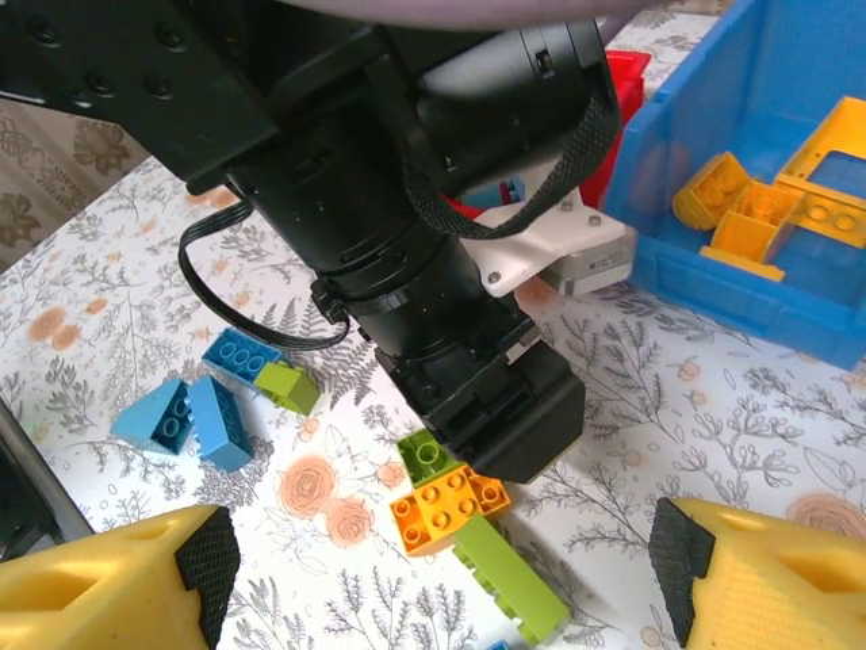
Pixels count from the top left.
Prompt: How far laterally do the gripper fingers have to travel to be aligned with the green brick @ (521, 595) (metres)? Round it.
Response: right 0.04 meters

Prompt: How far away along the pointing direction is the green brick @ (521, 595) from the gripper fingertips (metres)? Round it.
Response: 0.10 meters

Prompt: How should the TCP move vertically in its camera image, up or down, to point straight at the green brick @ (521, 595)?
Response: down

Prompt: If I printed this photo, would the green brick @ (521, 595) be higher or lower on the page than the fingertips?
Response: lower

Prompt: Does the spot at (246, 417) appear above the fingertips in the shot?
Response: yes

